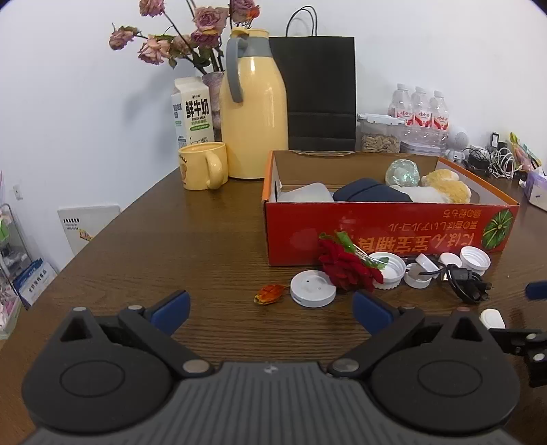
Input: What's the range from the camera to the orange dried petal located at 270,293?
a) 8 inches
b) 6 inches
Output: a
Input: How far into the scene is the red rose located at 345,265, counting from the camera?
a) 17 inches
b) 4 inches
c) 8 inches
Output: c
Input: The flat white disc located at 313,288 is how far from the plush toy located at 444,188?
a) 4 inches
b) 9 inches
c) 1 inch
d) 2 inches
Output: b
Input: Tell me how far into the scene the milk carton located at 191,110 sits, measured from the camera.
a) 7 inches
b) 20 inches
c) 12 inches
d) 4 inches
Output: b
Input: Give an estimate of the distance between the black paper bag located at 316,92 and the spot at 321,53.
a) 8 inches
b) 4 inches
c) 2 inches
Output: b
Input: I need to know which is nearer the camera, the black paper bag located at 316,92 or the wooden table located at 205,240.
a) the wooden table
b) the black paper bag
Output: a
Input: Estimate depth: the dark blue pouch located at 371,193.
a) 24 inches
b) 12 inches
c) 50 inches
d) 6 inches
Output: b
